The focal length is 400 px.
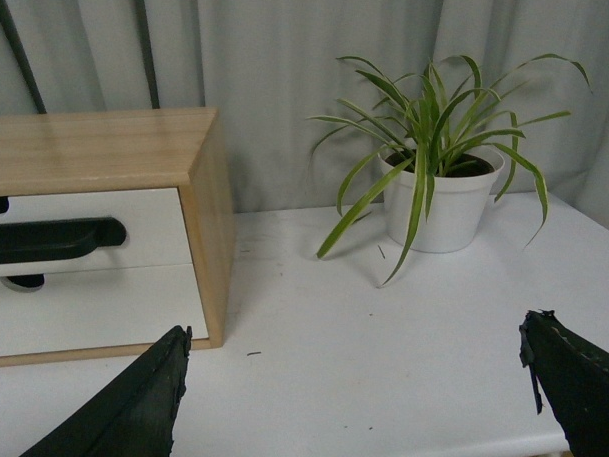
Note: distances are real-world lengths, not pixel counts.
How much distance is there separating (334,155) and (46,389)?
51.2cm

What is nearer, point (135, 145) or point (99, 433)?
point (99, 433)

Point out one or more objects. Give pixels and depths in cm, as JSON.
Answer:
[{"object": "white pot", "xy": [440, 207], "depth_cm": 54.9}]

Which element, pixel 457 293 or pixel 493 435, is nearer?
pixel 493 435

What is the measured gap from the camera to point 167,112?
54.1cm

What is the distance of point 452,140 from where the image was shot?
58.0cm

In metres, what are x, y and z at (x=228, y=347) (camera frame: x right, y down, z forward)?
(-0.085, 0.133, 0.443)

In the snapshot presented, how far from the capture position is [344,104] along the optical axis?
2.073 feet

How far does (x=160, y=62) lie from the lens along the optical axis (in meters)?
0.554

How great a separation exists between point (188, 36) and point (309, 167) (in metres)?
0.271

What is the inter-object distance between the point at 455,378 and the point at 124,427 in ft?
1.291

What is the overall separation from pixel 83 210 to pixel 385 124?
0.466 metres

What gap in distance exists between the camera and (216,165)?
0.494 m

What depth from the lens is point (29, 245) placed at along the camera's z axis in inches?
12.75

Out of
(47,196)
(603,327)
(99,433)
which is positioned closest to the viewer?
(99,433)

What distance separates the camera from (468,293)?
51.3 centimetres

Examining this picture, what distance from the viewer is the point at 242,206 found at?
719mm

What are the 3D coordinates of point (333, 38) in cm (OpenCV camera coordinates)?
(4.2, -27.8, 58.6)
